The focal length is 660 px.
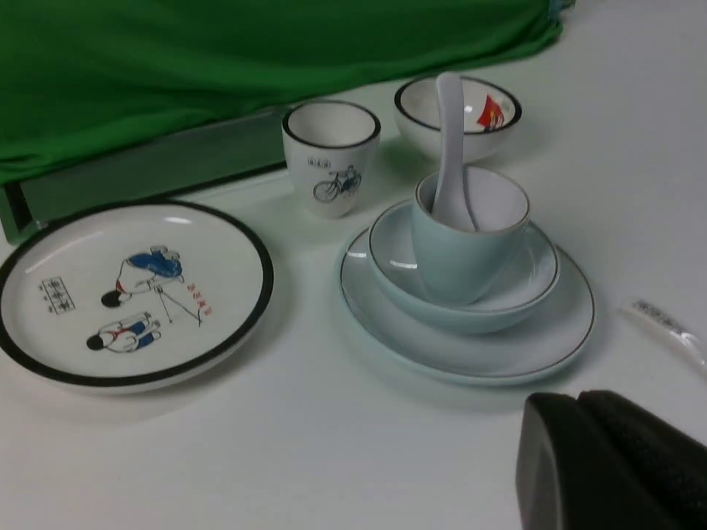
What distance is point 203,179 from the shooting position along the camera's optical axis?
0.59 metres

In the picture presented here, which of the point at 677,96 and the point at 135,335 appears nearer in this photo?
the point at 135,335

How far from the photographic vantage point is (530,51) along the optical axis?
33.04 inches

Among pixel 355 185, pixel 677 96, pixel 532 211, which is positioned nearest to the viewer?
pixel 355 185

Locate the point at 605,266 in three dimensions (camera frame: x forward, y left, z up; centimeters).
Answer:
(53.5, -19.7, -0.1)

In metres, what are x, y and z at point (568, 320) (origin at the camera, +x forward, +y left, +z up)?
(0.468, -0.147, -0.038)

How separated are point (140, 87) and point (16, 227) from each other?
0.18 metres

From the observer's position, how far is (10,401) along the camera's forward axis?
397 mm

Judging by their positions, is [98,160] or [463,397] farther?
[98,160]

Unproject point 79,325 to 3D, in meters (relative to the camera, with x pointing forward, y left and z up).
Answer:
(0.437, 0.183, -0.041)

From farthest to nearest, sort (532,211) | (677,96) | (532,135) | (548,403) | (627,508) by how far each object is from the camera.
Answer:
(677,96)
(532,135)
(532,211)
(548,403)
(627,508)

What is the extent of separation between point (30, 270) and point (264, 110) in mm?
312

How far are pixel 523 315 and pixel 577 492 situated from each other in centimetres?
34.8

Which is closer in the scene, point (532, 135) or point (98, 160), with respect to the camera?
point (98, 160)

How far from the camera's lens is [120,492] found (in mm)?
357

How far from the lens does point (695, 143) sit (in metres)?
0.69

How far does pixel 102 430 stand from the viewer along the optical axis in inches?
15.20

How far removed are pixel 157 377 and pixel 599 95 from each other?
600 mm

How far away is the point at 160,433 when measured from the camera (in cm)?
38.7

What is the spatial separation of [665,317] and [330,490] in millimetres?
273

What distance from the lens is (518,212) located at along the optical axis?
1.435 feet

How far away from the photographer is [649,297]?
0.51 metres

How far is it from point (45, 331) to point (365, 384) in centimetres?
21.4
